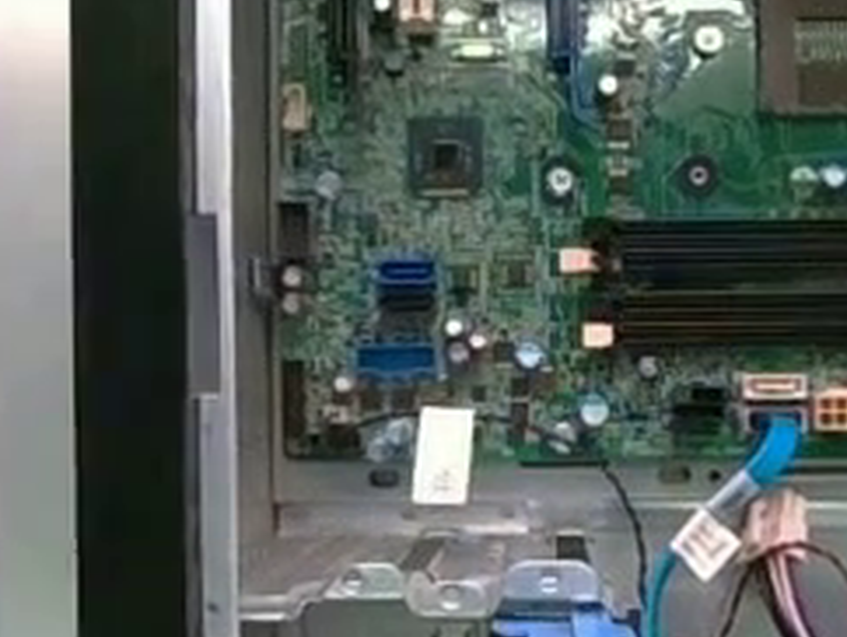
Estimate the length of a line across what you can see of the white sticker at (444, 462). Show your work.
Physical size ≈ 2.4 cm
Endpoints: (444, 407), (444, 505)
Size in pixels = 505 - 407 = 98 px
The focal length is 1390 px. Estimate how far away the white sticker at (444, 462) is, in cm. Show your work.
Distance from the camera = focal length × physical size / size in pixels = 1390 × 2.4 / 98 = 34.0 cm
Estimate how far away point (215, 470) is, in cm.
24.5
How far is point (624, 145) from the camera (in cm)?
39.1
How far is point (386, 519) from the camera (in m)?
0.400
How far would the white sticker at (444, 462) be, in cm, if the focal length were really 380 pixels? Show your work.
Distance from the camera = focal length × physical size / size in pixels = 380 × 2.4 / 98 = 9.3 cm
